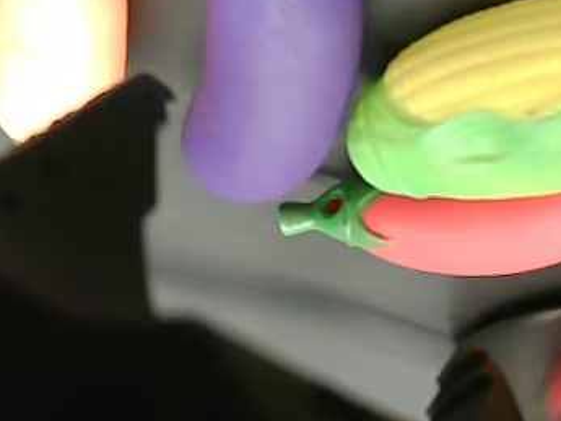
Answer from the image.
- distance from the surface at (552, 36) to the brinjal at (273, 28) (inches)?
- Roughly 2.6 inches.
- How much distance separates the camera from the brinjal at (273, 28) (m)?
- 0.165 meters or so.
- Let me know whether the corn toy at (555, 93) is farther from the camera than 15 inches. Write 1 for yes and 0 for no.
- 0
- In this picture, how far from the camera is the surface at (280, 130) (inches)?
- It's roughly 7.5 inches from the lens.
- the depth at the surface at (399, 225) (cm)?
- Close to 22.8 centimeters.
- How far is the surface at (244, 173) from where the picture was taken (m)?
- That's 0.208 meters.
